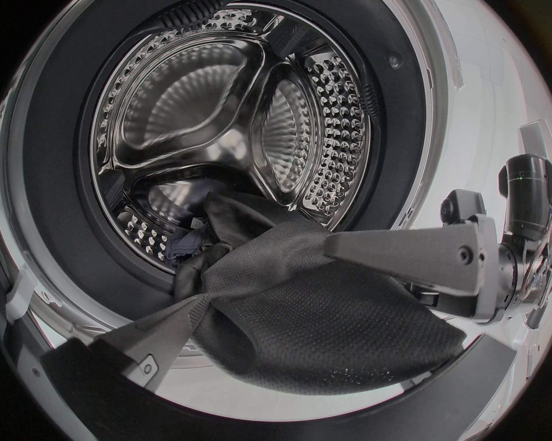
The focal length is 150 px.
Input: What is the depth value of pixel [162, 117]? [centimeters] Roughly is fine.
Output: 20 cm
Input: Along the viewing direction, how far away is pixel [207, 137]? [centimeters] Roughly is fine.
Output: 24 cm
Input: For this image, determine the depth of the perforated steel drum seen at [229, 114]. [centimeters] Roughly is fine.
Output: 24 cm
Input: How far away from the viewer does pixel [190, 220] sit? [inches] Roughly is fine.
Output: 13 in
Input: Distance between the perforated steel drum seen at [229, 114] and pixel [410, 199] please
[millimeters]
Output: 313 mm
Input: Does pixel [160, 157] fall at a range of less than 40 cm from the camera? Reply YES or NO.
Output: YES
